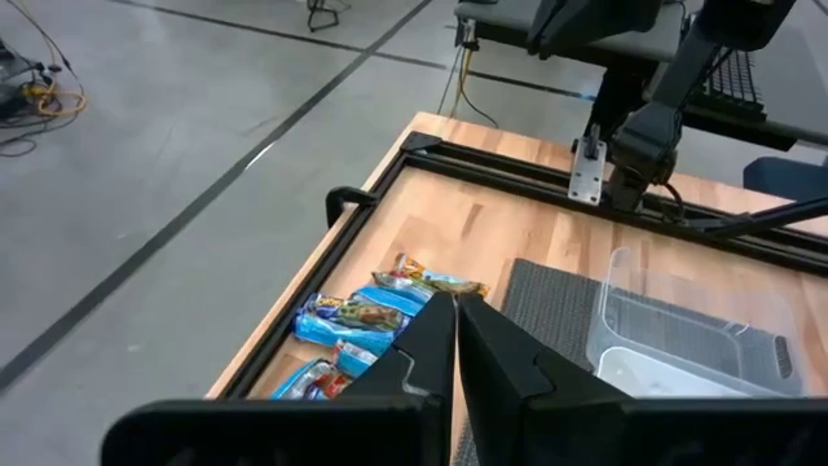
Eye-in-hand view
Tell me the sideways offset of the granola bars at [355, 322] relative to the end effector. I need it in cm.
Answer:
left 8.6 cm
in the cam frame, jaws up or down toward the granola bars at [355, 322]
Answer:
down
